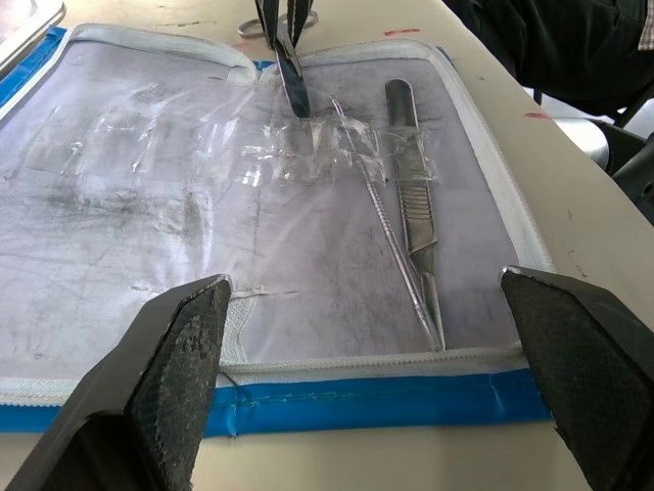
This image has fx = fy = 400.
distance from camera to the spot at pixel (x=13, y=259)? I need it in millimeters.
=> 101 millimeters
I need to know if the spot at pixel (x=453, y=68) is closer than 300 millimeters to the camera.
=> yes
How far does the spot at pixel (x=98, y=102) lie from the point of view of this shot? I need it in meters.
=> 0.152 meters
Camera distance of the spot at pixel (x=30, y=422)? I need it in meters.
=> 0.079 meters
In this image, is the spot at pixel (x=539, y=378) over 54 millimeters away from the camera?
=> yes
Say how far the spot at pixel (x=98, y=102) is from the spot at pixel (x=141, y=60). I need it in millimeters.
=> 35 millimeters
